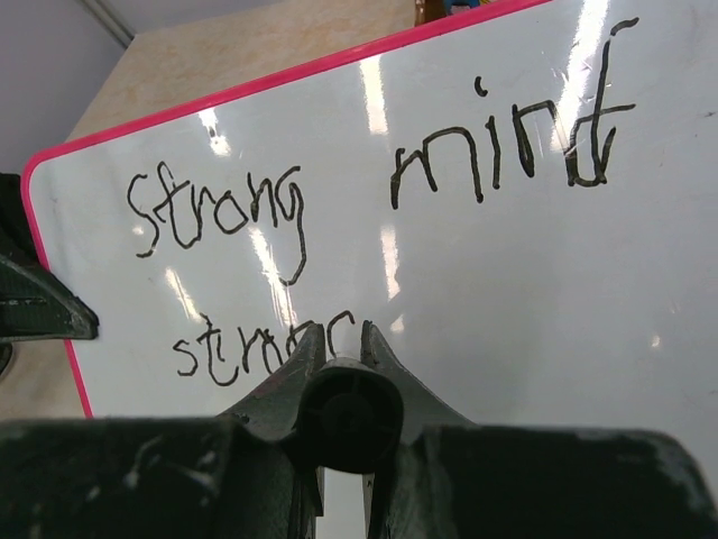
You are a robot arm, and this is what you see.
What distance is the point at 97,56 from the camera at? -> 80.6 centimeters
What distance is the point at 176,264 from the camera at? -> 23.6 centimeters
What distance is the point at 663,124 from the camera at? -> 15.0 centimeters
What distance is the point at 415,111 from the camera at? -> 17.8 centimeters
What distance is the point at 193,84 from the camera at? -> 64.7 centimeters
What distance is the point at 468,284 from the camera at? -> 18.6 centimeters
